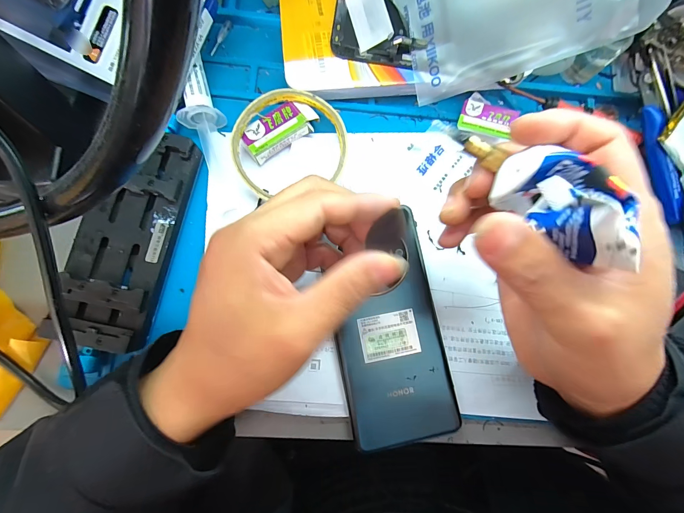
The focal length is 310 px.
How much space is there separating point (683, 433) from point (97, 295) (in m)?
0.318

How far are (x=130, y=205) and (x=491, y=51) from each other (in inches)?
10.67

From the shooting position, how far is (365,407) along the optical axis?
0.212 meters

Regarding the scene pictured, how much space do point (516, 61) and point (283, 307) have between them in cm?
22.3

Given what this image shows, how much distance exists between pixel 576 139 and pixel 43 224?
23.7cm

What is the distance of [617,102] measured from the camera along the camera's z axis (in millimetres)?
253

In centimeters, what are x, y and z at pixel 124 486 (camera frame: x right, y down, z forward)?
(-10.3, 10.9, 14.7)

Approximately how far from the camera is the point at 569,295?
0.116 metres

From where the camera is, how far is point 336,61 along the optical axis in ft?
0.754

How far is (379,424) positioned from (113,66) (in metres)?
0.301

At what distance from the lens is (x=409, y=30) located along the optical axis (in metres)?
0.221

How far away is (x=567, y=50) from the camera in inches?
7.66

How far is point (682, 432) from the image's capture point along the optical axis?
0.436 ft

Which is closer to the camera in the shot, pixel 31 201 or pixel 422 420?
pixel 31 201

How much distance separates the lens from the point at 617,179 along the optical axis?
12.5 centimetres

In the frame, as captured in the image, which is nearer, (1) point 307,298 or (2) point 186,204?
(1) point 307,298

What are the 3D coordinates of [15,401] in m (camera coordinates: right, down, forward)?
(-0.222, 0.098, 0.211)

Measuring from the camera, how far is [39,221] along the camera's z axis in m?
0.138

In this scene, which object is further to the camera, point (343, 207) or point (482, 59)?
point (482, 59)

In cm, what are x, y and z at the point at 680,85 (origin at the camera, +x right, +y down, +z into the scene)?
(25.2, -12.7, 23.0)

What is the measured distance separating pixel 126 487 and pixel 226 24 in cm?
31.6
